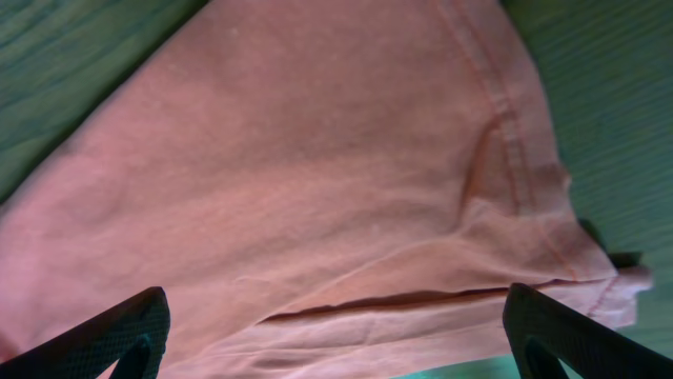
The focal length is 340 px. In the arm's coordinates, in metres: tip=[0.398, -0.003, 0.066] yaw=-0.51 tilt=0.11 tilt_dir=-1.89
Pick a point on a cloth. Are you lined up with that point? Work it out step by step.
Cloth: at (311, 178)
Going straight down, the gripper lands at: (331, 178)
Error right in the picture ≈ -0.009 m
Error up in the picture ≈ 0.000 m
Picture right, in the arm's axes = (cos(yaw), sin(yaw)) = (cos(-0.51), sin(-0.51)) = (0.873, -0.488)
Picture up, in the arm's axes = (-sin(yaw), cos(yaw)) = (0.488, 0.873)
Move = error right · picture right + error up · picture up = -0.009 · (0.873, -0.488) + 0.000 · (0.488, 0.873) = (-0.008, 0.004) m
Goal = tip + move = (0.398, -0.003) + (-0.008, 0.004) = (0.390, 0.001) m
Length of the move = √((-0.008)² + 0.004²) = 0.009 m
Lined up (within 0.02 m)? 0.009 < 0.02, so yes
